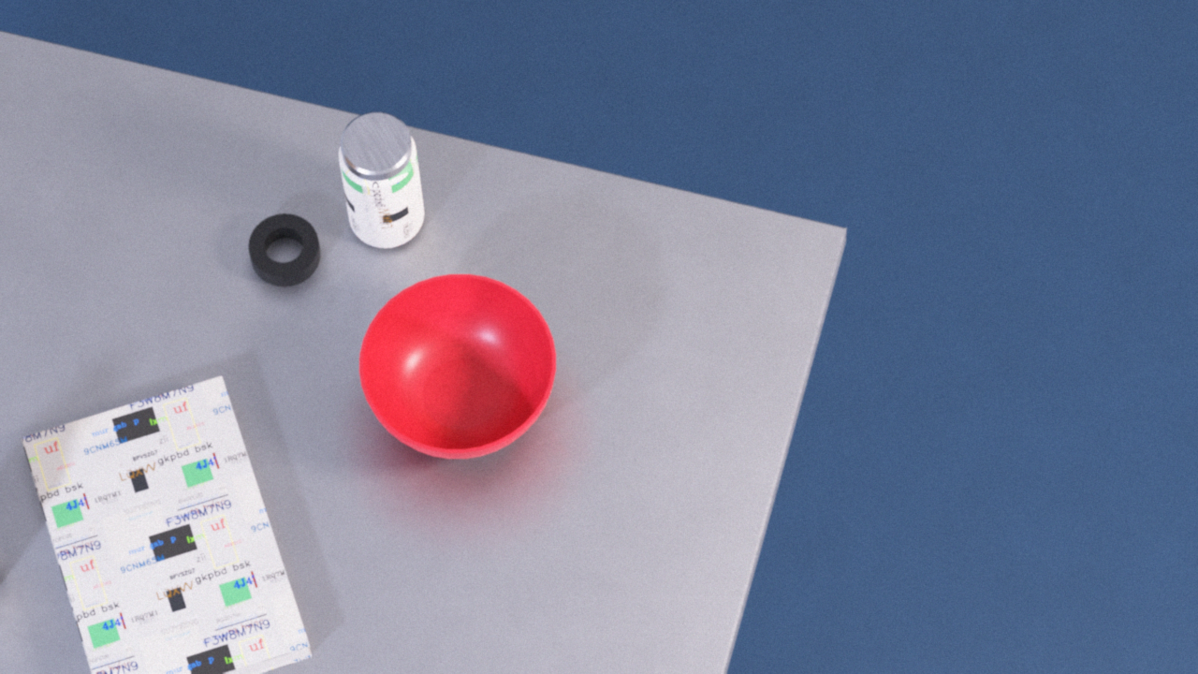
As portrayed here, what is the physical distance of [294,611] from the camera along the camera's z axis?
10.827 feet

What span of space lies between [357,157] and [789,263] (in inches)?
14.65

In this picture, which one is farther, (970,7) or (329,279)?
(970,7)

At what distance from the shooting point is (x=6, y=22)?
457.6 cm

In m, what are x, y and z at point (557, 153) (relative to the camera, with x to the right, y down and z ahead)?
(-0.045, -0.197, 4.494)

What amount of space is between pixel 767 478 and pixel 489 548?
230mm

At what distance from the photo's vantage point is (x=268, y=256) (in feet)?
11.28

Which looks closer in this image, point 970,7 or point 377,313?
point 377,313

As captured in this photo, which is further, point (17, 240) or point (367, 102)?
point (367, 102)

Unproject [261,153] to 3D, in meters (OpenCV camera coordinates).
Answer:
(-0.281, -0.153, 3.501)

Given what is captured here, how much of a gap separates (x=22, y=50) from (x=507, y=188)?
433 millimetres

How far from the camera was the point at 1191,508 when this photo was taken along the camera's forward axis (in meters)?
4.30

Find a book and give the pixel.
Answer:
(166, 539)

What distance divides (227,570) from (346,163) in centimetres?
33.7

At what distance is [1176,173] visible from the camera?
4.47 meters

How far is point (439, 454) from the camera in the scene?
3.32 metres

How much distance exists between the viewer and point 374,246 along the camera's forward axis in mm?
3462

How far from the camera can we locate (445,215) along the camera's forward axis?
3.47 m
